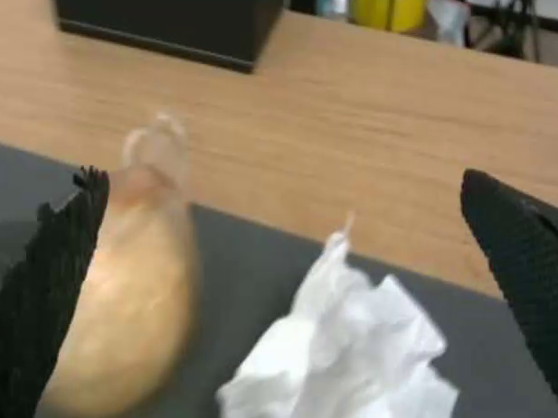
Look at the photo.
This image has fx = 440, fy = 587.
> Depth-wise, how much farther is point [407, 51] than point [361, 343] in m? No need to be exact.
Roughly 0.25 metres
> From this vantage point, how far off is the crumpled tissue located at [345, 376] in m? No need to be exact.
Roughly 0.18 metres
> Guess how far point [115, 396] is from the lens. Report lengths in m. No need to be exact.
Roughly 0.18 metres
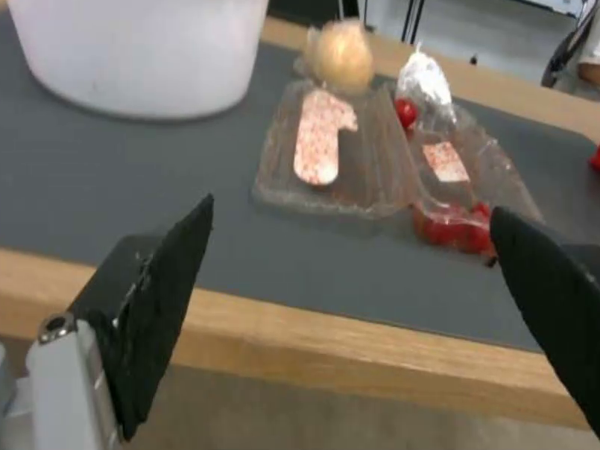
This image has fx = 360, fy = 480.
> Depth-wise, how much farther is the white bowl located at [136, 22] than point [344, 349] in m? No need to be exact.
Roughly 0.07 metres
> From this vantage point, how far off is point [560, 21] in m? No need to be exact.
Roughly 2.66 metres
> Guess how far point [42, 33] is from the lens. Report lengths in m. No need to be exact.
Roughly 0.28 metres
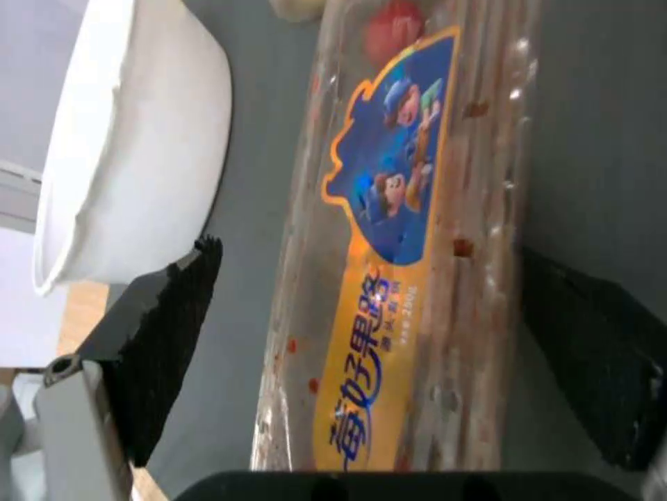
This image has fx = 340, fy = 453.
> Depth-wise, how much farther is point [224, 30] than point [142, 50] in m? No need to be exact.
Roughly 0.12 metres
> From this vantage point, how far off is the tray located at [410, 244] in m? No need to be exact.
Roughly 0.13 metres
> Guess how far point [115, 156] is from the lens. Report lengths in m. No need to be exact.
Roughly 0.21 metres
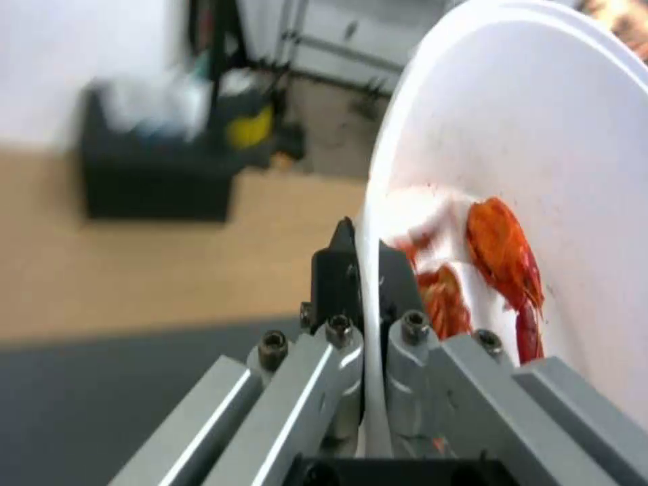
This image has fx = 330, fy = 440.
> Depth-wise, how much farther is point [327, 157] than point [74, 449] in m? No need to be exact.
Roughly 2.08 metres
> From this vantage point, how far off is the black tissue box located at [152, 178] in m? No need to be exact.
Roughly 0.44 metres
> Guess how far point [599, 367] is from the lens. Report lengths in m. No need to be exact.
Roughly 0.20 metres
